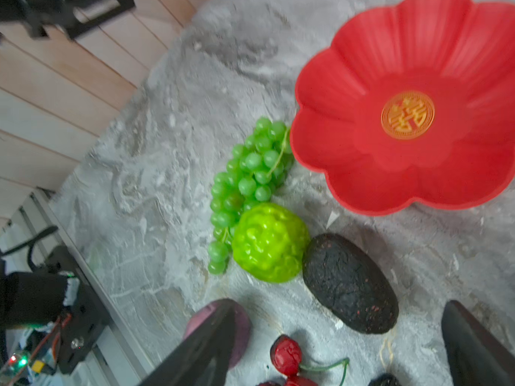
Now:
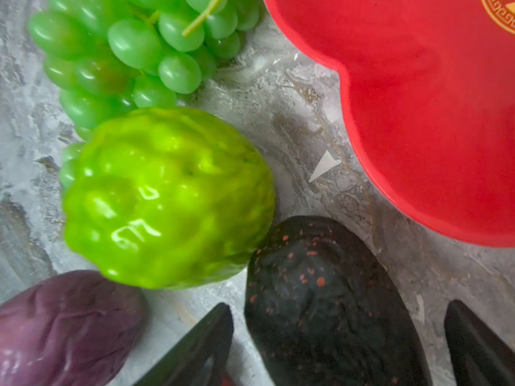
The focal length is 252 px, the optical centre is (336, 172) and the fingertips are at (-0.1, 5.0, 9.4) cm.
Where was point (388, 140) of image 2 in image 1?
[352, 193]
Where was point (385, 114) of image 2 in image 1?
[348, 183]
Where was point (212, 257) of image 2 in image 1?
[288, 252]
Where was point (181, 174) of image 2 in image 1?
[274, 220]
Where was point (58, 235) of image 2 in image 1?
[199, 297]
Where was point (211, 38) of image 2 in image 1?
[274, 176]
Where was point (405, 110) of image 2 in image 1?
[358, 180]
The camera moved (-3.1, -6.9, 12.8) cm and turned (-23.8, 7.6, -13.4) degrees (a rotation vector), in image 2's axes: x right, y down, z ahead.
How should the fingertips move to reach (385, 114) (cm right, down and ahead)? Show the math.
In image 1: (348, 183)
Lens distortion: small
Without the rotation = (348, 183) rotated by (23.8, -7.6, 13.4) degrees = (324, 73)
Disparity in x = 324 - 385 = -61 px
Pixels from centre = 324 - 336 = -12 px
Depth = (focal length * move right - pixels from centre * move ahead) / disparity = (252 * (-3.1) - (-12) * 12.8) / (-61) = (-781.2 - (-153.6)) / (-61) = -627.6 / (-61) = 10.3 cm
Right of the camera: about 2.0 cm
Down from the camera: about -2.2 cm
From the fingertips = (right, down, depth) - fingertips = (2.0, -2.2, 10.3) - (-0.1, 5.0, 9.4) = (2.1, -7.2, 0.9) cm
Would closing now pinch that exact spot? no
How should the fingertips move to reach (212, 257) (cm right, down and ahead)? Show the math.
In image 1: (288, 252)
Lens distortion: small
Without the rotation = (288, 252) rotated by (23.8, -7.6, 13.4) degrees = (249, 129)
Disparity in y = 129 - 257 = -128 px
Pixels from centre = 129 - 172 = -43 px
Depth = (focal length * move down - pixels from centre * move ahead) / disparity = (252 * (-6.9) - (-43) * 12.8) / (-128) = (-1738.8 - (-550.4)) / (-128) = -1188.4 / (-128) = 9.3 cm
Right of the camera: about -4.6 cm
Down from the camera: about 2.9 cm
From the fingertips = (right, down, depth) - fingertips = (-4.6, 2.9, 9.3) - (-0.1, 5.0, 9.4) = (-4.5, -2.1, -0.1) cm
Would closing now pinch that exact spot? no
